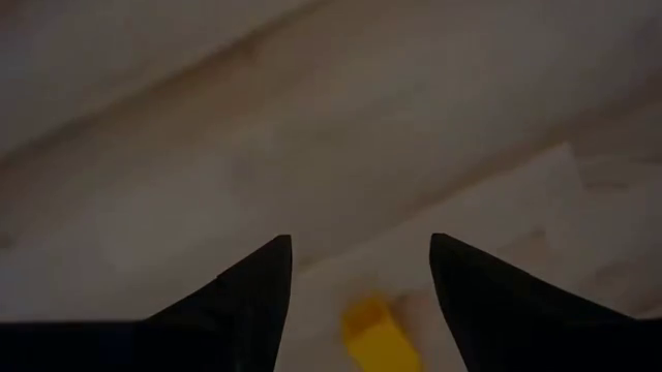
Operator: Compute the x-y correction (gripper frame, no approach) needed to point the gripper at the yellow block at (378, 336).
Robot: 0.016 metres to the right and 0.093 metres down
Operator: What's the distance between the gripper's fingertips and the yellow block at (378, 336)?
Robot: 0.111 metres
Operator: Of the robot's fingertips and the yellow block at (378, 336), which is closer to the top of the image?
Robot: the robot's fingertips
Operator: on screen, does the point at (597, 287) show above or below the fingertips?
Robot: below
